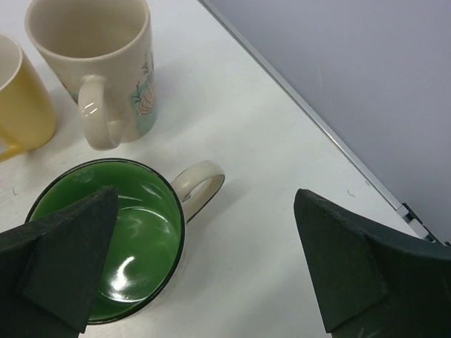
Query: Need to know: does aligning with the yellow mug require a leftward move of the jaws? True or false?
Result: True
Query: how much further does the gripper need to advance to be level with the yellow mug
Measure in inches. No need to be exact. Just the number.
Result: 4
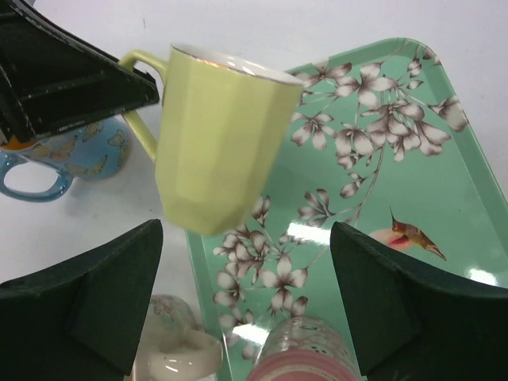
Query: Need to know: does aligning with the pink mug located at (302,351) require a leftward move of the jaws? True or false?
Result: False
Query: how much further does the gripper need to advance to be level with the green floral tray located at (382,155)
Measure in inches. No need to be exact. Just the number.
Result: 6
